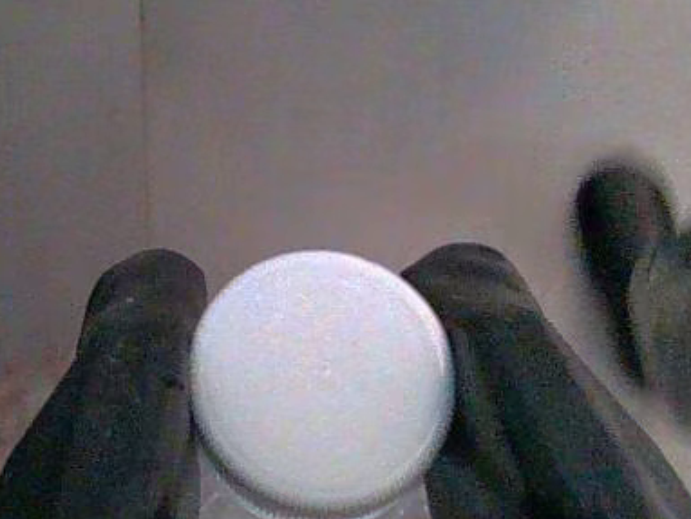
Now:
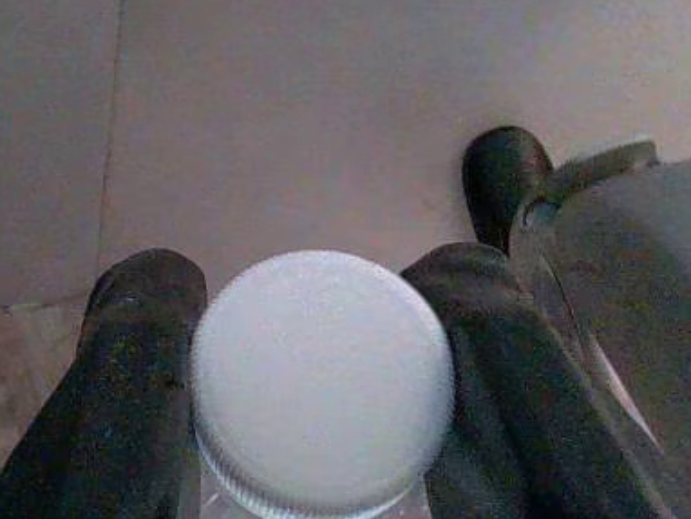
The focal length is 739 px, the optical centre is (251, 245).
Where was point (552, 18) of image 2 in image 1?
out of view
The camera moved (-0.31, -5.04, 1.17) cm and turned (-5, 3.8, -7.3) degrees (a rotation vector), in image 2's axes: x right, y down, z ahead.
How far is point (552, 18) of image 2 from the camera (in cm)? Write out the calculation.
Match in image 1: out of view, so can't triangulate
Depth ≈ 60.8 cm
